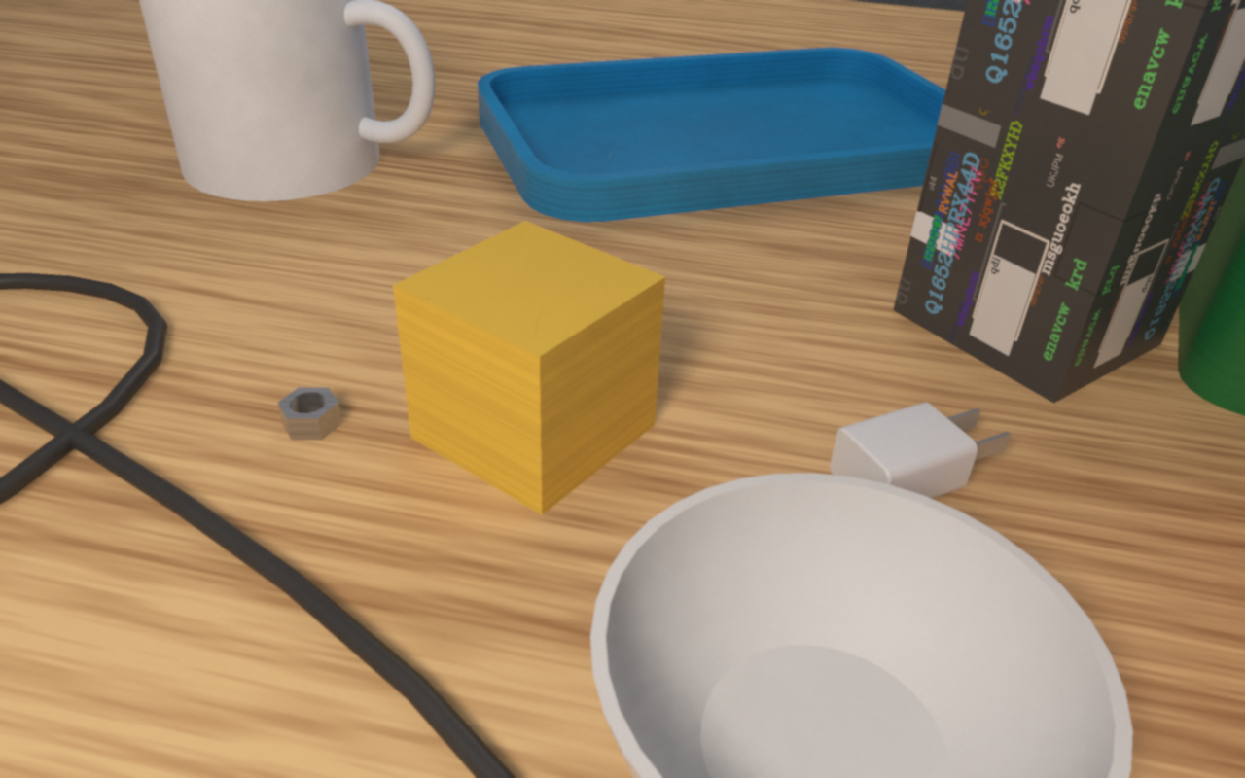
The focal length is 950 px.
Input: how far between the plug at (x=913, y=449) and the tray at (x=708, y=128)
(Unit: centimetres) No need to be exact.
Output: 29 cm or so.
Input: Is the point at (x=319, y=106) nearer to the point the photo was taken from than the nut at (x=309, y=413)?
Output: no
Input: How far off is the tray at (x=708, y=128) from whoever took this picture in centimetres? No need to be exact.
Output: It's about 51 cm away.
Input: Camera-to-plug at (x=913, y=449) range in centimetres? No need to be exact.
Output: The depth is 27 cm.
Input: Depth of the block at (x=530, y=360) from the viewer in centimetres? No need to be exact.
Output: The depth is 24 cm.
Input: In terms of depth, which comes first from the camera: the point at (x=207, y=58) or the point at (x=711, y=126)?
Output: the point at (x=207, y=58)
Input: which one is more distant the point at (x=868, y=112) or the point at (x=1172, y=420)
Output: The point at (x=868, y=112) is farther.
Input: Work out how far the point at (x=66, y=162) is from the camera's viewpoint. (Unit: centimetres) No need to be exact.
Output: It's roughly 45 cm from the lens.
